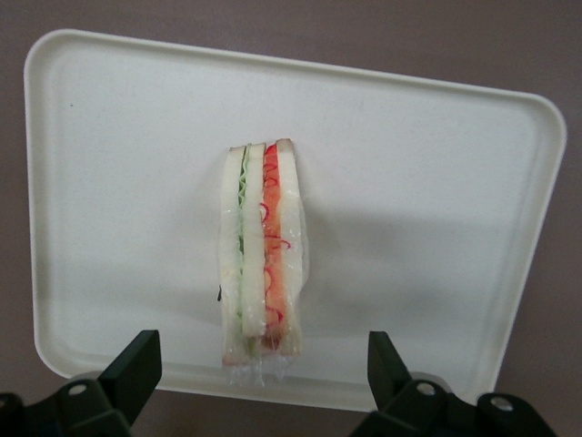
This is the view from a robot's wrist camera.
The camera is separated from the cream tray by 0.27 m.
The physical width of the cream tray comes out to 0.27 m.
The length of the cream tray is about 0.38 m.
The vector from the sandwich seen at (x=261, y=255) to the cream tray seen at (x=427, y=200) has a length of 0.14 m.
